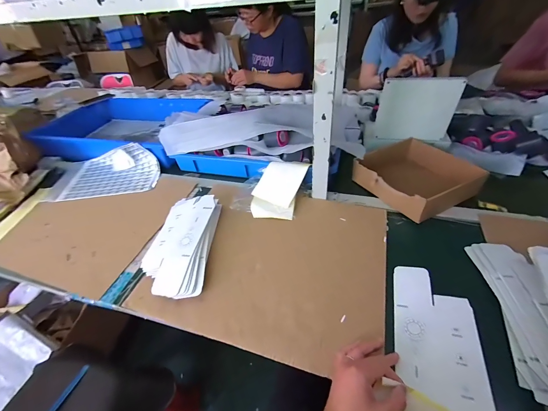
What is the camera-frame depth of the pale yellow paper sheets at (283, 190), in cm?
70.1
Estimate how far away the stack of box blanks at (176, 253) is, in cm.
59.8
